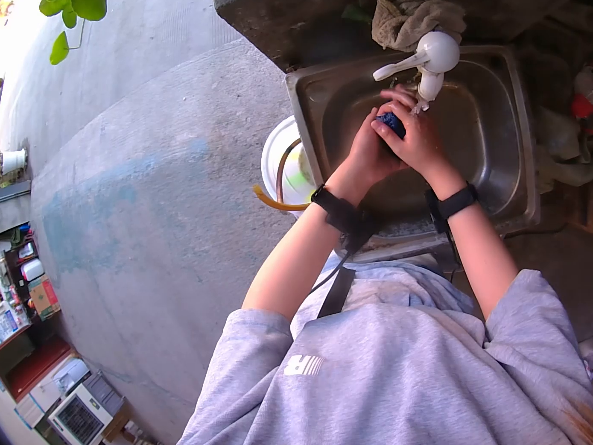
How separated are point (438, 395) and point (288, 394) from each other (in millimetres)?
121

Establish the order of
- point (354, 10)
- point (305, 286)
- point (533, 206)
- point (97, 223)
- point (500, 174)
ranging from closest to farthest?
point (354, 10) < point (305, 286) < point (533, 206) < point (500, 174) < point (97, 223)

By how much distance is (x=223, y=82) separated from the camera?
4.557 ft

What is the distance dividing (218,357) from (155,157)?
5.602 feet

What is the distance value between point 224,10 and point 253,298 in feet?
1.142

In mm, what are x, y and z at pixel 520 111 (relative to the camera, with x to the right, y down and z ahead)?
(413, -213, 327)

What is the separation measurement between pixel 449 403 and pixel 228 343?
0.219 meters

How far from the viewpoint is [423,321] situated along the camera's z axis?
242mm

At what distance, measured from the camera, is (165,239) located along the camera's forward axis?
1675 mm

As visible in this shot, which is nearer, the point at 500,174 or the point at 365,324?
the point at 365,324

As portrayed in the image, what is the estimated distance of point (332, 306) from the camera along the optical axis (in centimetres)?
39.9

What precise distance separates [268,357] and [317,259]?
0.455 ft

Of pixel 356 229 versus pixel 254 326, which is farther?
pixel 356 229

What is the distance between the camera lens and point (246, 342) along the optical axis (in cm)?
25.0

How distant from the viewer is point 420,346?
0.210 metres

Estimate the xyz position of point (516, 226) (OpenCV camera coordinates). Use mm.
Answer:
(438, 13, 394)

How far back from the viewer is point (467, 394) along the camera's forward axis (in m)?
0.141

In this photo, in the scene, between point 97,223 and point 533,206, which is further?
point 97,223

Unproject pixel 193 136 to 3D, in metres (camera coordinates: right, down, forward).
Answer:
(-0.644, -0.507, 1.456)

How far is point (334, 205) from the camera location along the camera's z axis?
32.4cm

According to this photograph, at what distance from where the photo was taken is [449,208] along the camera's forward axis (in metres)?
0.301

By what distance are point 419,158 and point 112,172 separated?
224.0cm

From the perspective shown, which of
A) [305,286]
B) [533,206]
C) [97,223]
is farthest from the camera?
[97,223]
